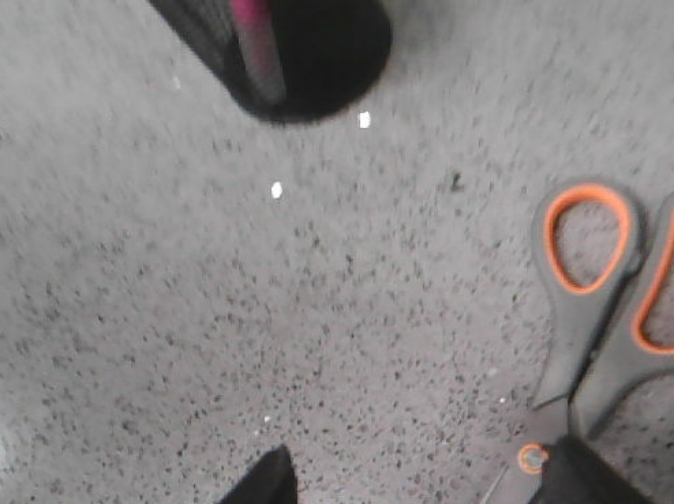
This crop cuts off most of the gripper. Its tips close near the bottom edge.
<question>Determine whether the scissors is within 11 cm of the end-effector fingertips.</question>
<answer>nope</answer>
